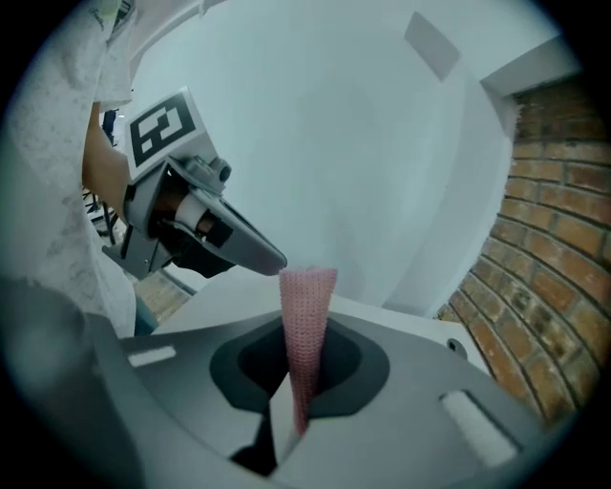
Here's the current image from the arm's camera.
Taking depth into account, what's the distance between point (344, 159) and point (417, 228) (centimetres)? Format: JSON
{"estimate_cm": 27.0}
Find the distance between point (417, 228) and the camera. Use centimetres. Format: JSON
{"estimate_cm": 32.2}
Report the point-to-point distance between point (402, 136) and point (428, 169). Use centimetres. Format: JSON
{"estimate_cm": 11.1}
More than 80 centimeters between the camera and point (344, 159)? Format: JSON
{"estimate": false}
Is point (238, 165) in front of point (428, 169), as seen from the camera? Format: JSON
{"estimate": false}
